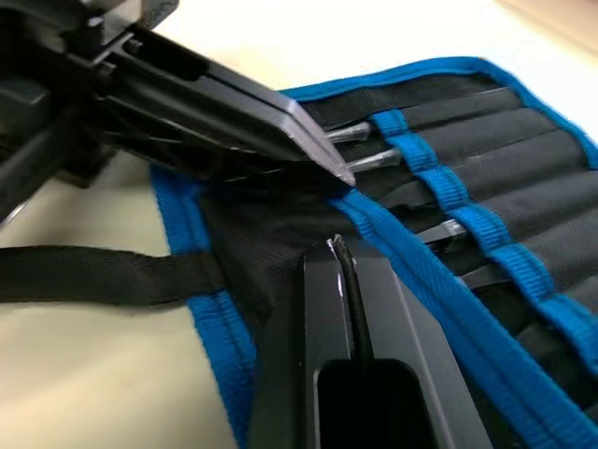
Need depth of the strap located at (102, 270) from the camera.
9.5 centimeters
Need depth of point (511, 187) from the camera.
12.9 centimeters
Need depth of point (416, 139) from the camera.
13.2 centimeters
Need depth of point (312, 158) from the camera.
9.7 centimeters
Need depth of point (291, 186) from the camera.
10.7 centimeters
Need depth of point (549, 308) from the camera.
10.0 centimeters
